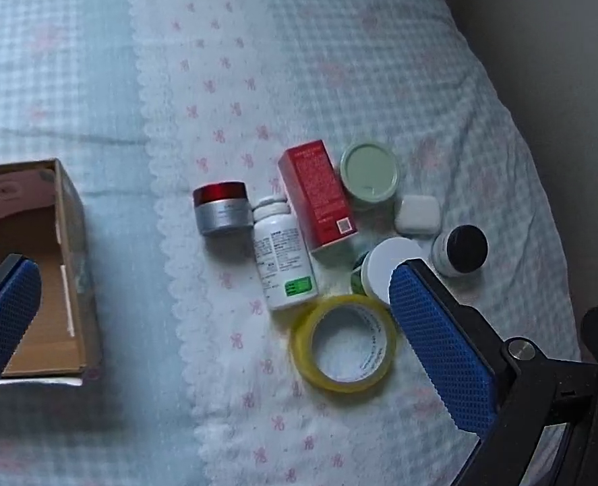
The distance between the camera and the surface at [65, 416] comes out to 32.5 cm.
Measured from the camera, the surface at [526, 106] sits behind the surface at [189, 249] by 28.4 cm.
The camera is separated from the surface at [394, 145] by 47.8 cm.
The surface at [282, 439] appears at a camera distance of 37.9 cm.
The estimated depth of the surface at [102, 468] from the camera is 32.4 cm.
A straight line from the surface at [282, 439] to the surface at [65, 416] would be 20.5 cm long.
The segment joining the surface at [526, 106] and the surface at [339, 234] has a length of 54.0 cm.
The distance separating the surface at [189, 249] and the surface at [394, 145] is roughly 26.5 cm.
